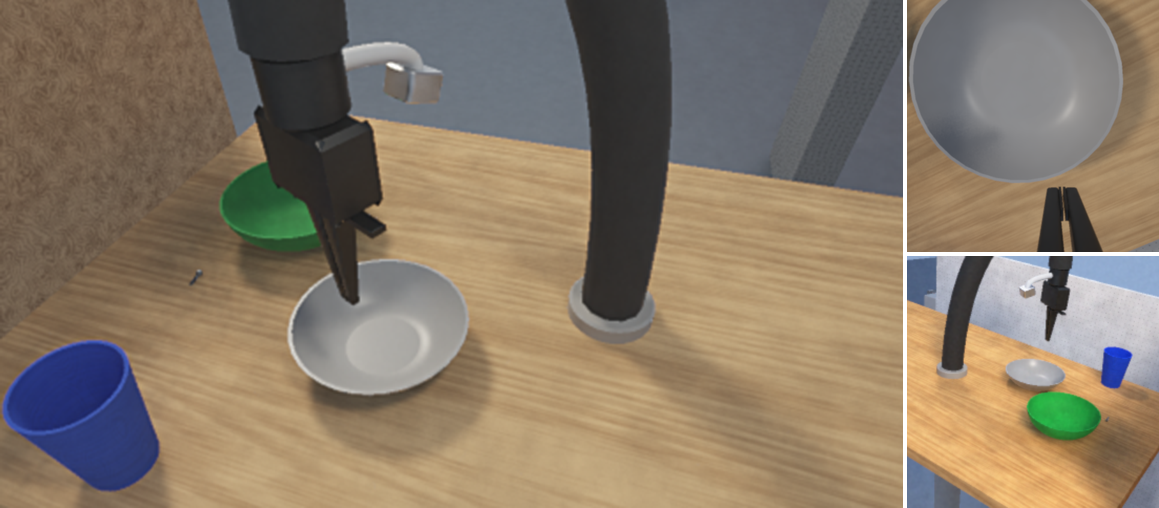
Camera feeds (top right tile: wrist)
What's the 3D distance the bowl at (x=1016, y=77) to point (x=961, y=105)?
Options: 40 mm | 58 mm
58 mm

Let me know the depth of the bowl at (x=1016, y=77).
Options: 258 mm | 450 mm
258 mm

For point (x=1142, y=48) and point (x=1146, y=245), whose distance to the camera is larger?
Options: point (x=1142, y=48) | point (x=1146, y=245)
point (x=1146, y=245)

